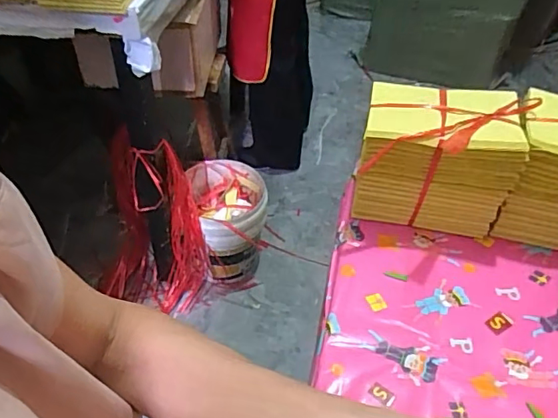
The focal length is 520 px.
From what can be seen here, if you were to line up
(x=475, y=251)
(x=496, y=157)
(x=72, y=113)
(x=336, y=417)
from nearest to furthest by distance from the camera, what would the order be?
(x=336, y=417) → (x=496, y=157) → (x=475, y=251) → (x=72, y=113)

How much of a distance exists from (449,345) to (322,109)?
1.604m

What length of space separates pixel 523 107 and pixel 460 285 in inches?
8.27

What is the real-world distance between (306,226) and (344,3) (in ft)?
4.345

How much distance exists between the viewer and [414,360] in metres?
0.539

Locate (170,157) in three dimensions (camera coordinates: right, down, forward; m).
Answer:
(-0.259, -0.122, 1.235)

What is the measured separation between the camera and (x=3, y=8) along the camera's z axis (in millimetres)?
939

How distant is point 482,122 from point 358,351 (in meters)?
0.282

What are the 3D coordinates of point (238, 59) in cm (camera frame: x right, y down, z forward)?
(-12.0, -43.9, 153.8)

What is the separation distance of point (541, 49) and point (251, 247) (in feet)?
5.470

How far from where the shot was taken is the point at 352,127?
1998 mm

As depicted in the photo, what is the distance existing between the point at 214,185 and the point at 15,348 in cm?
124.8

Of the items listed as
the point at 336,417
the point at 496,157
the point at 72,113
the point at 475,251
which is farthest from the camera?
the point at 72,113

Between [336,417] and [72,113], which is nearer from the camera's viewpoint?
[336,417]

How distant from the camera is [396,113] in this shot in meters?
0.626

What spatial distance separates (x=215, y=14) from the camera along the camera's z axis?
1402 mm

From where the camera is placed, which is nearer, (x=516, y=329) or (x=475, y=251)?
(x=516, y=329)

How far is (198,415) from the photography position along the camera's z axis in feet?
1.051

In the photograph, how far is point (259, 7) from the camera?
1.467 metres

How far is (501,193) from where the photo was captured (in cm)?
59.8

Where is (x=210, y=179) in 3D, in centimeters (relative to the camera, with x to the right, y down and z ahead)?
(-19.4, -8.3, 147.1)

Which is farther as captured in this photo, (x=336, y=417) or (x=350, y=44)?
(x=350, y=44)

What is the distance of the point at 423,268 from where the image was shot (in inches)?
24.37
